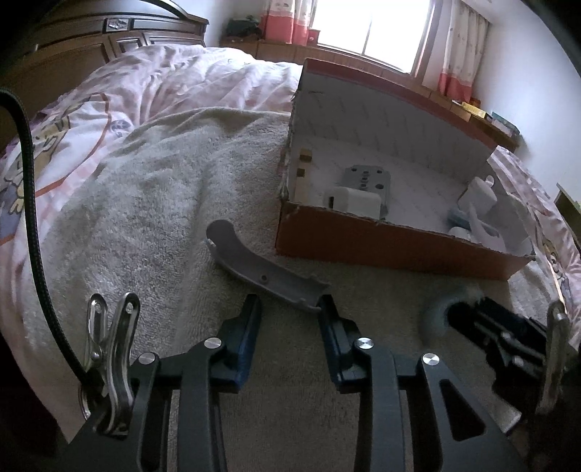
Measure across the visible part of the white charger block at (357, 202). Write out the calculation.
True size ≈ 3.7 cm
Edges: (324, 195), (380, 207)
Size in the image = √((380 − 324)² + (207 − 195)²) = 57 px
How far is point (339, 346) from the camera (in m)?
0.078
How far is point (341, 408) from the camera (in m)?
0.095
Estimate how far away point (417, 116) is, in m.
0.193
